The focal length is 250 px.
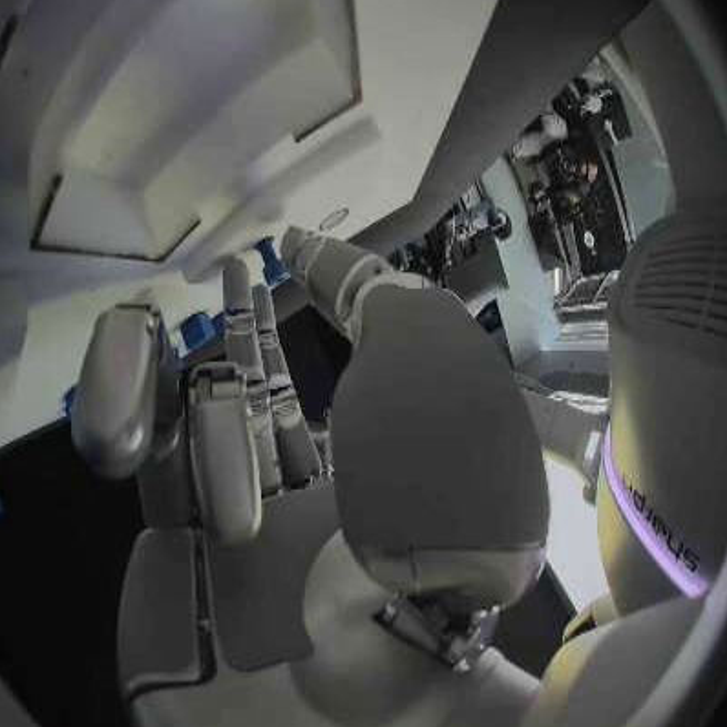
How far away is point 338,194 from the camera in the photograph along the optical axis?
122mm

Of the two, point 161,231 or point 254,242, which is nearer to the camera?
point 161,231

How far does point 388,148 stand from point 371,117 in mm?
34

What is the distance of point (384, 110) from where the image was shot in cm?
7.9

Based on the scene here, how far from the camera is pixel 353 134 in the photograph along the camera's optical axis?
0.082 m

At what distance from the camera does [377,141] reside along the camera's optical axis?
89mm

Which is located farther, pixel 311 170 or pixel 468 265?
pixel 468 265

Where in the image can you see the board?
(172,88)

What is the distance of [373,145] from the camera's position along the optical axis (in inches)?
3.55

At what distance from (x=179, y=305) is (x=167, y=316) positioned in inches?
0.46

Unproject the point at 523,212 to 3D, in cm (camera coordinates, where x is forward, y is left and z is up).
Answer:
(248.1, -201.0, 141.4)

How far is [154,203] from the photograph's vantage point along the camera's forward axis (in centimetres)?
3.6

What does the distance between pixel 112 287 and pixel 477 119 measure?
22.2 centimetres

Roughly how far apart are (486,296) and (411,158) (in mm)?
1543

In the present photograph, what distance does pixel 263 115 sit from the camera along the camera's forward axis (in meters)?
0.037

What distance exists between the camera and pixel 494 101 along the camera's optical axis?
0.360 feet

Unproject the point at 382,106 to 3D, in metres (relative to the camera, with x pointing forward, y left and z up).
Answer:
(0.076, -0.010, 0.079)

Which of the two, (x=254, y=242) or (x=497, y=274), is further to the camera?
(x=497, y=274)
